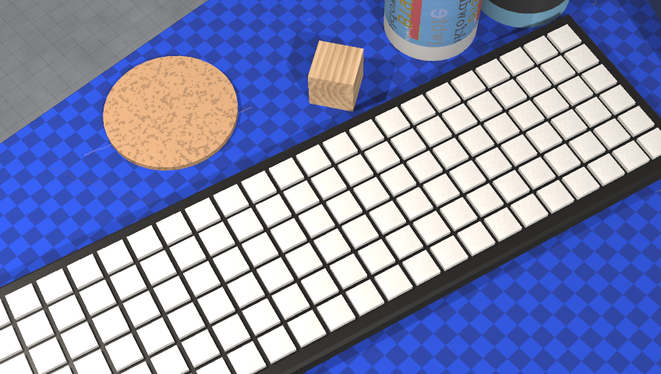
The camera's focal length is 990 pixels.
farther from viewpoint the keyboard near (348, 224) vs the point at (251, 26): the point at (251, 26)
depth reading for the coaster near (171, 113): 25.4 inches
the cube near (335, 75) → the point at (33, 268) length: 8.7 inches
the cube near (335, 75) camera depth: 24.7 inches
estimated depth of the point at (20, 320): 22.2 inches
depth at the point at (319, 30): 26.9 inches
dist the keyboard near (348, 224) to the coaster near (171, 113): 5.7 inches
